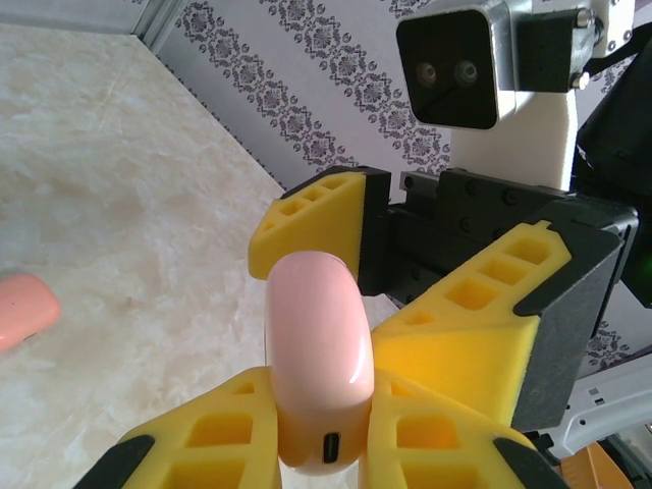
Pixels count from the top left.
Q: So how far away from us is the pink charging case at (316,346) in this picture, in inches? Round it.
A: 3
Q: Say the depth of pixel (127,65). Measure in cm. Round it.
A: 58
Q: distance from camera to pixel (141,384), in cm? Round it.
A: 32
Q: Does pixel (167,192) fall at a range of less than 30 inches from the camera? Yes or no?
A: Yes.
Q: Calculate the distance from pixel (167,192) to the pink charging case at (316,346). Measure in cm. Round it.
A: 45
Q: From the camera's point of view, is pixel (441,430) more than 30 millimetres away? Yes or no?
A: Yes.
